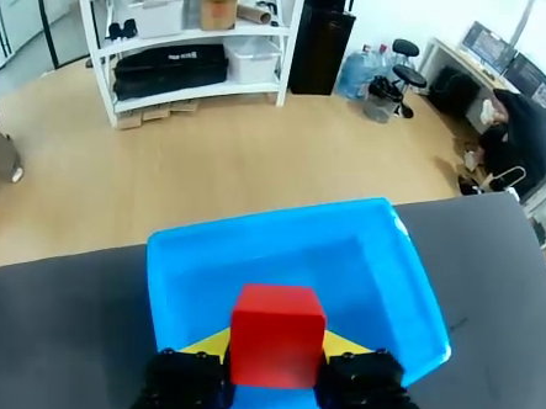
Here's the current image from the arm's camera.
* **measured distance the red cube at <276, 333> to point <468, 332>:** 32 cm.
* **depth of point <449, 63>:** 182 cm.
* **direct distance the box at <360, 270>–point <378, 133>:** 163 cm.
* **3D distance between point <449, 63> and point <75, 357>:** 298 cm.
* **distance camera to the red cube at <276, 333>:** 8 cm.
